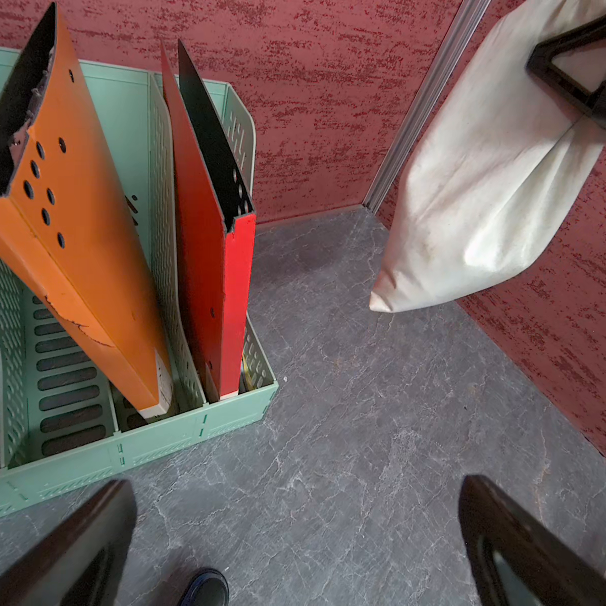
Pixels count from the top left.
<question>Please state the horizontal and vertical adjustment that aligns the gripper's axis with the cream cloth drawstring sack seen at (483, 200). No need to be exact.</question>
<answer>0.14 m right, then 0.04 m up</answer>
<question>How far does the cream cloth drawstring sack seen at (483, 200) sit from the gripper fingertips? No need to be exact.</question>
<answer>approximately 0.24 m</answer>
